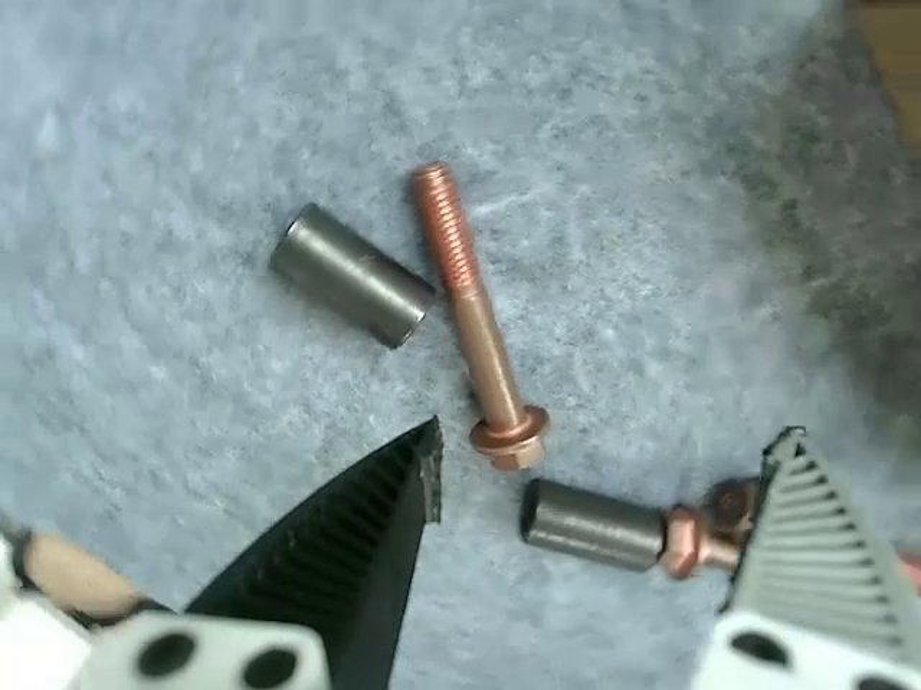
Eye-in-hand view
width across the loose sleeve (inches): 0.7
the loose sleeve long side (inches): 1.3
